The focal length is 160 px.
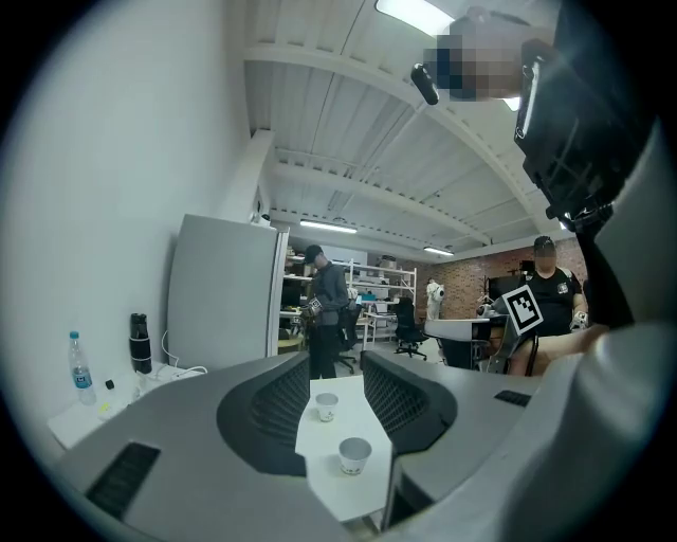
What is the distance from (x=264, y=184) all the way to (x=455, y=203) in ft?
10.76

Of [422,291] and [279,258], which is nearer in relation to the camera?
[279,258]

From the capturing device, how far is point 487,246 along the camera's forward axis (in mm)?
3796

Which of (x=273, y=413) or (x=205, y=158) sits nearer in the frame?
(x=273, y=413)

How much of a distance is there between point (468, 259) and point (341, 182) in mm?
4691

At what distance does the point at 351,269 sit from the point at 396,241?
6.033 ft

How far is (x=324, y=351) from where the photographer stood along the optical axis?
156.5 centimetres

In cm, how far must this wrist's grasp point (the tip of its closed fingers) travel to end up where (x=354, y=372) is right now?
265.3

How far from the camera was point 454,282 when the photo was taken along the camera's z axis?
15.343ft

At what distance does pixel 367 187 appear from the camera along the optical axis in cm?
242.1

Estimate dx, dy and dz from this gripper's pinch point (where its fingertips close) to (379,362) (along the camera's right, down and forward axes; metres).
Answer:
(0.018, 0.004, -0.019)

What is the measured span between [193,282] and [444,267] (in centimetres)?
623.8

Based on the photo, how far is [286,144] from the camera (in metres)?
1.69

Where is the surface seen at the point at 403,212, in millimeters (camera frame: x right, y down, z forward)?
(1399, -1270, 3192)

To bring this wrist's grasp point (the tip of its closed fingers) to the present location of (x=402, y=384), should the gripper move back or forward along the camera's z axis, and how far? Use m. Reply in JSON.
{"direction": "back", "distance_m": 0.043}

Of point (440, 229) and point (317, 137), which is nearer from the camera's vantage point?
point (317, 137)

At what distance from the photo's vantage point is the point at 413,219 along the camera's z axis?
11.291 feet

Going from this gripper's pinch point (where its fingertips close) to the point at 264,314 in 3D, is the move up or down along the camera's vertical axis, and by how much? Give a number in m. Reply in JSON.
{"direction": "down", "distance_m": 0.165}

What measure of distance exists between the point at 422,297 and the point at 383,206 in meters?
3.52

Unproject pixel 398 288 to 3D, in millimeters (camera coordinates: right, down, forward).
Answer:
(1670, 488, 4305)

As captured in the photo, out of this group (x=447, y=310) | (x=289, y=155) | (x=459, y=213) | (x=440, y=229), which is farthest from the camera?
(x=447, y=310)

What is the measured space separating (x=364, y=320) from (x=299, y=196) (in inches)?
106.36

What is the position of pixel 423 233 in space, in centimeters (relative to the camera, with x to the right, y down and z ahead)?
(238.5, -105.8, 411.7)

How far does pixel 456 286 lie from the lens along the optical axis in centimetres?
460.1

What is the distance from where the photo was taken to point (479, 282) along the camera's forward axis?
3.93 meters

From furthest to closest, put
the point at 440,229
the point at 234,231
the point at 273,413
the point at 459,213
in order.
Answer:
the point at 440,229, the point at 459,213, the point at 234,231, the point at 273,413

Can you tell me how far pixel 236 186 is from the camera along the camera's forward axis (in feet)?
4.17
